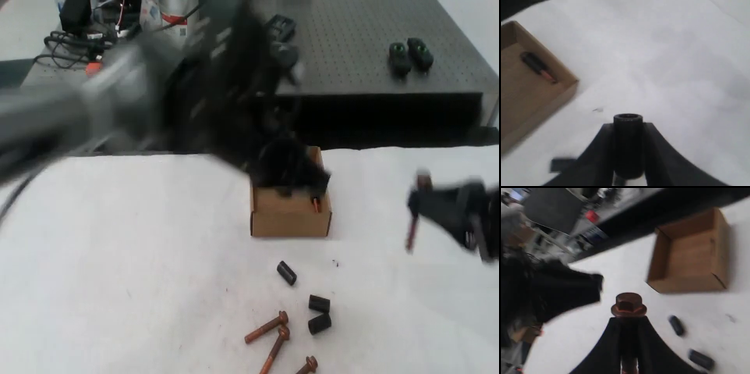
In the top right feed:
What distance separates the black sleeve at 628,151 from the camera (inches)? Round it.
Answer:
Around 4 inches.
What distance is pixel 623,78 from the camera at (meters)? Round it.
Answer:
Roughly 0.33 meters.
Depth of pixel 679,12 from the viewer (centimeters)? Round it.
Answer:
The camera is 40 centimeters from pixel 679,12.
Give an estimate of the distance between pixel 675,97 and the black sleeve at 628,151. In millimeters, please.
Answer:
Estimated: 256 millimeters.
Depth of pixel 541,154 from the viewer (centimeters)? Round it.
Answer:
27 centimeters, roughly.
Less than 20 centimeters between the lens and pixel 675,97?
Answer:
no
